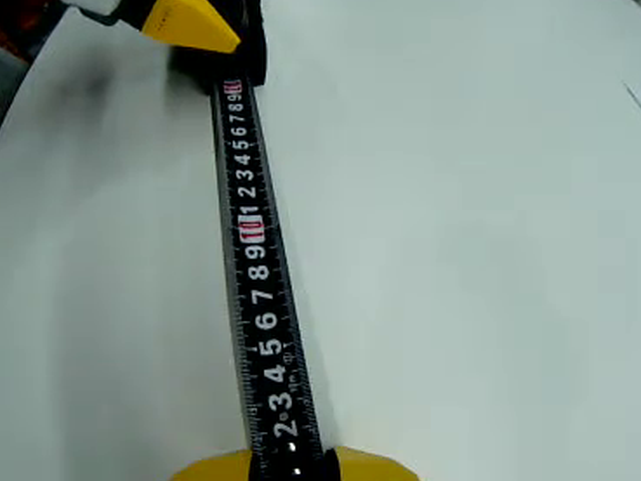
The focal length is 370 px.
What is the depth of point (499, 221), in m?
0.158
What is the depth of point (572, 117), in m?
0.189
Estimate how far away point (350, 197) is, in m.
0.164
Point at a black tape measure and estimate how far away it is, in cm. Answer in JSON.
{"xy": [275, 379], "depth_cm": 11.8}
